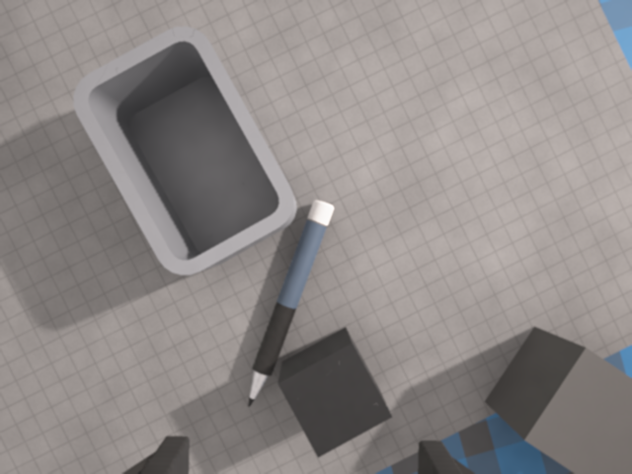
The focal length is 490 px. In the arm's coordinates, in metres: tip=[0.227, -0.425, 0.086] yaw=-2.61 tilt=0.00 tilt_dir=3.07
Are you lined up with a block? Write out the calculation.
Block: at (332, 392)
Where the gripper would land: (306, 344)
Gap right in the image ≈ 0.013 m
Gap up in the image ≈ -0.015 m
Image right, in the arm's axes = (cos(yaw), sin(yaw)) = (cos(-2.61), sin(-2.61)) = (-0.862, -0.507)
Image up, in the arm's axes = (-sin(yaw), cos(yaw)) = (0.507, -0.862)
Move = gap right × image right + gap up × image up = 0.013 × (-0.862, -0.507) + (-0.015) × (0.507, -0.862) = (-0.019, 0.006) m
Goal = tip + move = (0.227, -0.425) + (-0.019, 0.006) = (0.208, -0.419) m
Length of the move = √((-0.019)² + 0.006²) = 0.01992 m
Lined up (within 0.02 m)? 0.01992 < 0.02, so yes
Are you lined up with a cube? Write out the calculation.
Cube: at (568, 404)
Where the gripper would land: (306, 344)
Gap right in the image ≈ 0.126 m
Gap up in the image ≈ -0.015 m
Image right, in the arm's axes = (cos(yaw), sin(yaw)) = (cos(-2.61), sin(-2.61)) = (-0.862, -0.507)
Image up, in the arm's axes = (-sin(yaw), cos(yaw)) = (0.507, -0.862)
Move = gap right × image right + gap up × image up = 0.126 × (-0.862, -0.507) + (-0.015) × (0.507, -0.862) = (-0.116, -0.051) m
Goal = tip + move = (0.227, -0.425) + (-0.116, -0.051) = (0.111, -0.476) m
Length of the move = √((-0.116)² + (-0.051)²) = 0.127 m
Lined up (within 0.02 m)? 0.127 ≥ 0.02, so no
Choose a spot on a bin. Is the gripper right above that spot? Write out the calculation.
Bin: at (185, 151)
Where the gripper would land: (306, 344)
Gap right in the image ≈ -0.071 m
Gap up in the image ≈ 0.109 m
Image right, in the arm's axes = (cos(yaw), sin(yaw)) = (cos(-2.61), sin(-2.61)) = (-0.862, -0.507)
Image up, in the arm's axes = (-sin(yaw), cos(yaw)) = (0.507, -0.862)
Move = gap right × image right + gap up × image up = -0.071 × (-0.862, -0.507) + 0.109 × (0.507, -0.862) = (0.116, -0.058) m
Goal = tip + move = (0.227, -0.425) + (0.116, -0.058) = (0.343, -0.483) m
Length of the move = √(0.116² + (-0.058)²) = 0.130 m
Lined up (within 0.02 m)? 0.130 ≥ 0.02, so no
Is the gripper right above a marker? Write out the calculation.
Marker: at (289, 295)
Where the gripper would land: (306, 344)
Gap right in the image ≈ -0.009 m
Gap up in the image ≈ 0.030 m
Image right, in the arm's axes = (cos(yaw), sin(yaw)) = (cos(-2.61), sin(-2.61)) = (-0.862, -0.507)
Image up, in the arm's axes = (-sin(yaw), cos(yaw)) = (0.507, -0.862)
Move = gap right × image right + gap up × image up = -0.009 × (-0.862, -0.507) + 0.030 × (0.507, -0.862) = (0.023, -0.021) m
Goal = tip + move = (0.227, -0.425) + (0.023, -0.021) = (0.250, -0.446) m
Length of the move = √(0.023² + (-0.021)²) = 0.031 m
Lined up (within 0.02 m)? 0.031 ≥ 0.02, so no
